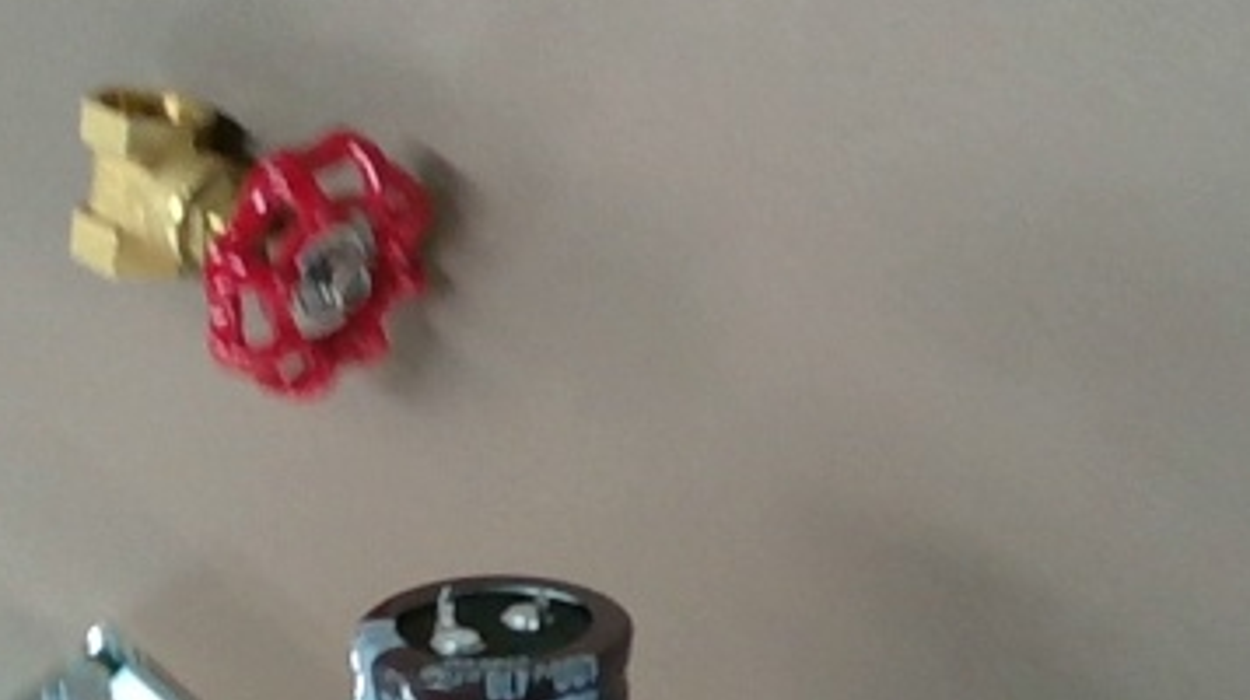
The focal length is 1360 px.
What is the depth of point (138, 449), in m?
0.318
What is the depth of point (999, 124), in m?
0.235
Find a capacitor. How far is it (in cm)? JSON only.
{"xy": [491, 680], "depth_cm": 13.5}
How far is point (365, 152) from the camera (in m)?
0.247
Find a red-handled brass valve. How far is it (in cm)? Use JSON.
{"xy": [299, 236], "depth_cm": 24.1}
